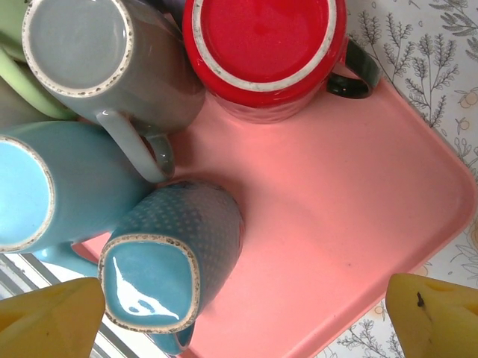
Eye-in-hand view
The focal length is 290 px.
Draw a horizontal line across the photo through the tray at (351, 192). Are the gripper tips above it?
no
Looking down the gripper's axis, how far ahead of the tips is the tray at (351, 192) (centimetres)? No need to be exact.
about 13 cm
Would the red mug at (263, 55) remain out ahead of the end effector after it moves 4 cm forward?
yes
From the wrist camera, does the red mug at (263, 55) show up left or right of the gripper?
right
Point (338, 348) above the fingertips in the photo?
no
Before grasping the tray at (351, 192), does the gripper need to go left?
no
